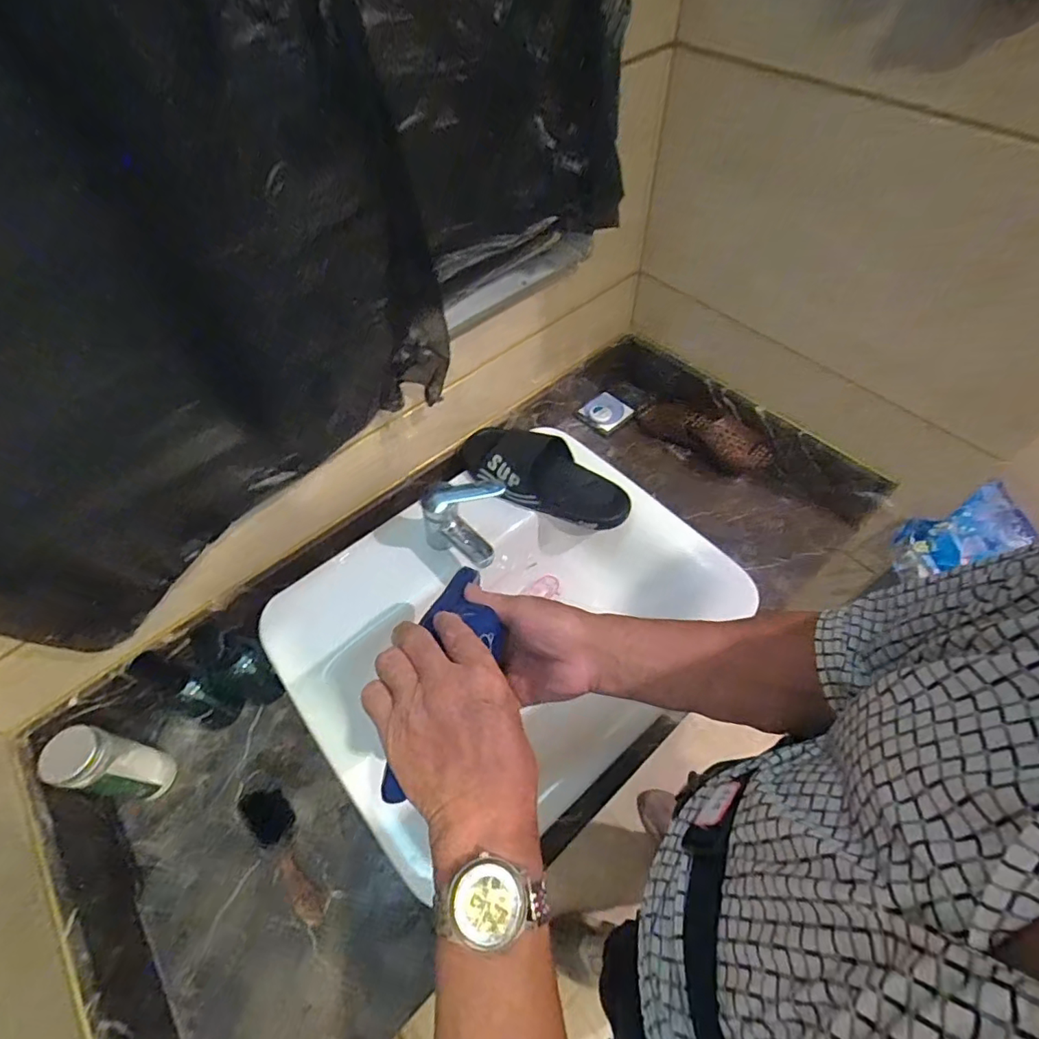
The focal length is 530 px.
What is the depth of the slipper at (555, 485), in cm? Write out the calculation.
Edge pixels: (463, 443), (631, 506)
Real span parallel to the image plane: about 26.9 cm
Span in the image = sqrt((631 - 463)^2 + (506 - 443)^2) = 179 px
Distance = focal length * real span / span in the image = 530 * 26.9 / 179 = 79.6 cm
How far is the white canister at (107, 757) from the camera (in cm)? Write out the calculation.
Edge pixels: (39, 753), (177, 772)
Real span parallel to the image plane: about 16.2 cm
Span in the image = sqrt((177 - 39)^2 + (772 - 753)^2) = 139 px
Distance = focal length * real span / span in the image = 530 * 16.2 / 139 = 61.8 cm
